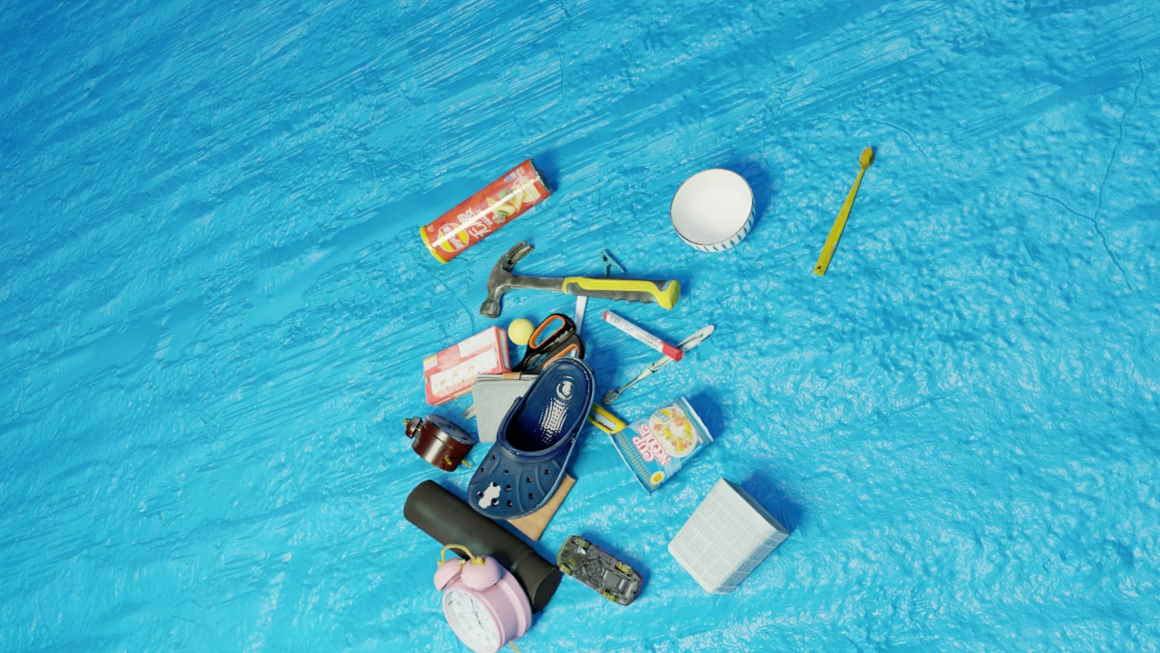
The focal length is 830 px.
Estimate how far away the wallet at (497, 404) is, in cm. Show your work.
Opposite edges: (527, 374), (482, 442)
Physical size parallel to the image plane ~ 11.8 cm
Size in pixels = sqrt((527 - 482)**2 + (442 - 374)**2) = 82 px
Depth = focal length * physical size / size in pixels = 830 * 11.8 / 82 = 119.4 cm
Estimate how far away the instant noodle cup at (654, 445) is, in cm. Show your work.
Opposite edges: (627, 466), (700, 418)
Physical size parallel to the image plane ~ 11.3 cm
Size in pixels = sqrt((700 - 627)**2 + (466 - 418)**2) = 87 px
Depth = focal length * physical size / size in pixels = 830 * 11.3 / 87 = 107.8 cm
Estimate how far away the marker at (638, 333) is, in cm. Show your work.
Opposite edges: (603, 313), (682, 357)
Physical size parallel to the image plane ~ 12.7 cm
Size in pixels = sqrt((682 - 603)**2 + (357 - 313)**2) = 90 px
Depth = focal length * physical size / size in pixels = 830 * 12.7 / 90 = 117.1 cm
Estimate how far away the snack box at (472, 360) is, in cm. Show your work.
Opposite edges: (425, 386), (508, 345)
Physical size parallel to the image plane ~ 14.0 cm
Size in pixels = sqrt((508 - 425)**2 + (386 - 345)**2) = 93 px
Depth = focal length * physical size / size in pixels = 830 * 14.0 / 93 = 124.9 cm
